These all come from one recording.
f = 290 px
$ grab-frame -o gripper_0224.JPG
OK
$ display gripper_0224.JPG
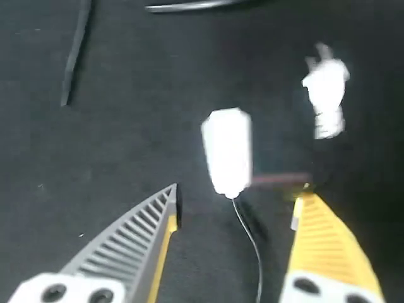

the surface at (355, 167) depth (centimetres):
19.6
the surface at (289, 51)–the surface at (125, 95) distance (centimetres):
11.2
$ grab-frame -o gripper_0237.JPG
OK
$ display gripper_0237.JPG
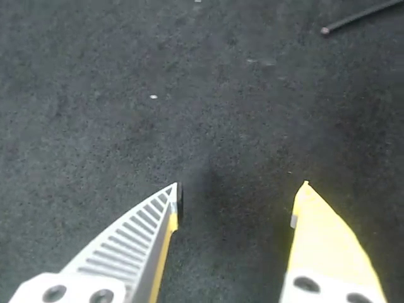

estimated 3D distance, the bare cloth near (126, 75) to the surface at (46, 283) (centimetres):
10.0
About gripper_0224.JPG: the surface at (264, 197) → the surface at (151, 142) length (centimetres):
9.1
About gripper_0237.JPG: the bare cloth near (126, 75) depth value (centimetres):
14.3
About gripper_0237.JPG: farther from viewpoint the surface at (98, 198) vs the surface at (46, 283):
surface at (98, 198)
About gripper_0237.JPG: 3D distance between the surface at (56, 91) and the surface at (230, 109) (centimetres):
8.7
